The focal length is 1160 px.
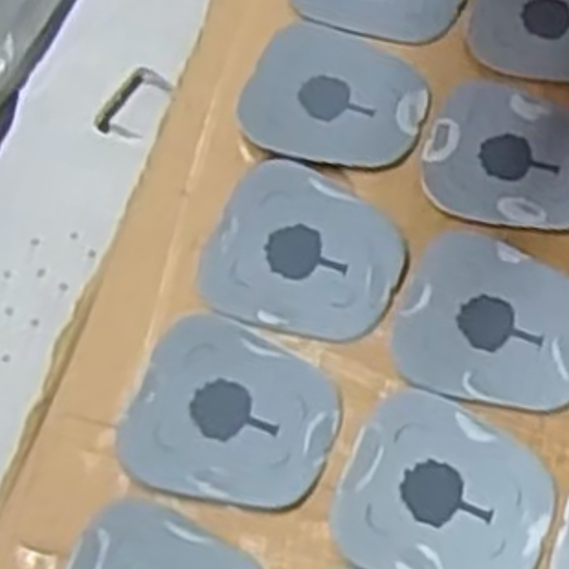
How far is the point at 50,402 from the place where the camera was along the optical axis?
0.23 metres

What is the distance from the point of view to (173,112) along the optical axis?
0.26 meters

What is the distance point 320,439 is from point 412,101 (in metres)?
0.08

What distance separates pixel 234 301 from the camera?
23.5 cm

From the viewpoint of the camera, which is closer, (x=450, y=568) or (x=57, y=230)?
(x=450, y=568)

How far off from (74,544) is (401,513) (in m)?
0.06

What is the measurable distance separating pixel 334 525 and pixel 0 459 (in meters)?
0.07

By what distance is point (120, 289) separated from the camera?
0.795 feet

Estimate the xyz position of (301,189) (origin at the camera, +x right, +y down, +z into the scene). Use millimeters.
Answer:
(4, -20, 240)

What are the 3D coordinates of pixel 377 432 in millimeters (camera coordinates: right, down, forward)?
(18, 28, 222)

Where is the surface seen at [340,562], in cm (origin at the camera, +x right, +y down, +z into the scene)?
(1.0, 5.0, 21.6)

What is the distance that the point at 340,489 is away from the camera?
22.0cm

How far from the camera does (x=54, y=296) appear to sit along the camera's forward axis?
0.809ft

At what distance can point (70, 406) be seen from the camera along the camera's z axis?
23.4 cm

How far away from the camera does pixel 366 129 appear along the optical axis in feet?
0.81

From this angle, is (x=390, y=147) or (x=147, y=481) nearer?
(x=147, y=481)

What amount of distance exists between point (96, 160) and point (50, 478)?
0.07m

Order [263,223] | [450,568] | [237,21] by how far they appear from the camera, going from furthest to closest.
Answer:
[237,21]
[263,223]
[450,568]

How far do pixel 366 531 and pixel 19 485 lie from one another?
67 mm

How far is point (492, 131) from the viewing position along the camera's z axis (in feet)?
0.81

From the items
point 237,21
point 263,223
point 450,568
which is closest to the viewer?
point 450,568

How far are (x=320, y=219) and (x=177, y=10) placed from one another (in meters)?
0.07

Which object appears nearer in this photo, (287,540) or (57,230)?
(287,540)
